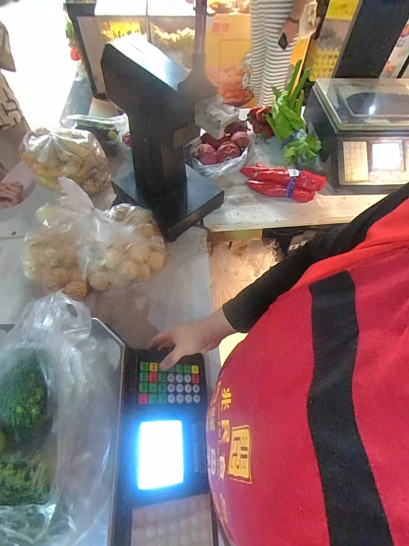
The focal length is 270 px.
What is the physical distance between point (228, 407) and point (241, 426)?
4.4 centimetres

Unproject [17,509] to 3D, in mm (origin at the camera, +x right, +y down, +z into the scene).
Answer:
(-177, 223, 255)

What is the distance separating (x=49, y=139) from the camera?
73.3 cm

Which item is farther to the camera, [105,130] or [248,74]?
[248,74]

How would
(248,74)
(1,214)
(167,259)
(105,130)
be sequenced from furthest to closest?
1. (248,74)
2. (105,130)
3. (1,214)
4. (167,259)

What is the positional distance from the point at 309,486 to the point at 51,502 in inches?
9.39

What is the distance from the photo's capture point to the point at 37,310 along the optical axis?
382 mm

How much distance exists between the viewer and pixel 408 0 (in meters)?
0.784

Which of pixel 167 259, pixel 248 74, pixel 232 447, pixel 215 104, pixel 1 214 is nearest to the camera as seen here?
pixel 232 447

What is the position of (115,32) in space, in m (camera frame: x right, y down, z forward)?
(-0.623, -1.676, 1.887)

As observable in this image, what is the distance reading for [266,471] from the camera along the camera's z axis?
21.4cm

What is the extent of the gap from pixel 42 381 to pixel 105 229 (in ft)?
1.154

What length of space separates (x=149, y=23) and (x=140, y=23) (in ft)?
0.212

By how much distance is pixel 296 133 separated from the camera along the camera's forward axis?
2.876ft

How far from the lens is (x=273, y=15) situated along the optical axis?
1.473m

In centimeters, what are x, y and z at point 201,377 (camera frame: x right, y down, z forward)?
(-0.6, 20.4, 52.7)

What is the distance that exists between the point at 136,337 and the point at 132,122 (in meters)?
0.476

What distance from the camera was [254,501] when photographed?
0.217 meters

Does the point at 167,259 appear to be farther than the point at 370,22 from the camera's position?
No

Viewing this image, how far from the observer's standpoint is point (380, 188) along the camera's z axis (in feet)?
2.681

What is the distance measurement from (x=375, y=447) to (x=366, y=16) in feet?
3.616

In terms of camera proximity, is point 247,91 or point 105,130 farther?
point 247,91

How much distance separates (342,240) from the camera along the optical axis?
0.342 metres
